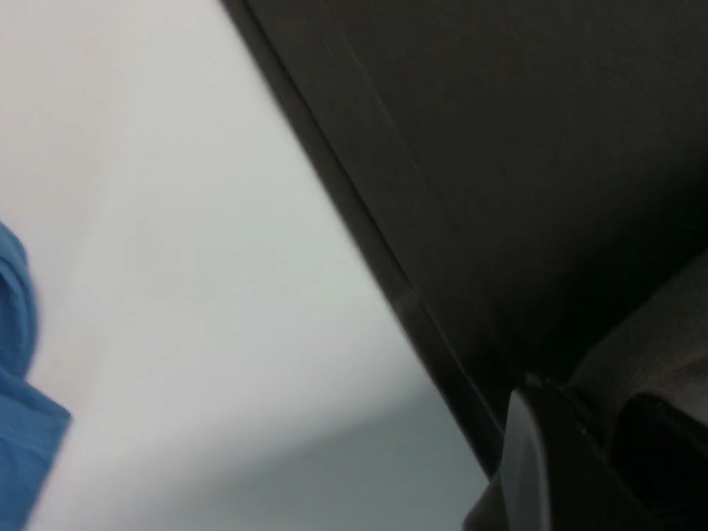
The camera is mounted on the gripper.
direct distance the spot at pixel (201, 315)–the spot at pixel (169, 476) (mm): 59
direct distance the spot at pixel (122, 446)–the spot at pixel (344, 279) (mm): 100
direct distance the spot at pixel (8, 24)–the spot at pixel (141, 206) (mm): 78
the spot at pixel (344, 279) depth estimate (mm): 234
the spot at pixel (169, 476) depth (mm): 236
